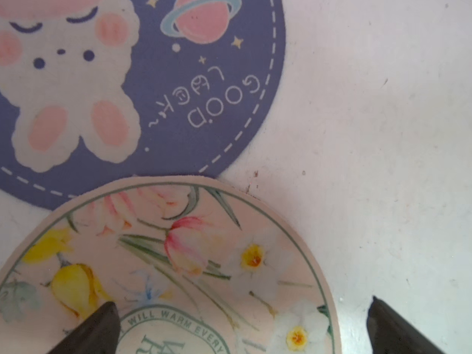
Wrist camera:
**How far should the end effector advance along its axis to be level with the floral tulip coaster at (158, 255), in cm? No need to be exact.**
3 centimetres.

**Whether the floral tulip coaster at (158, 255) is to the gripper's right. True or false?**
False.

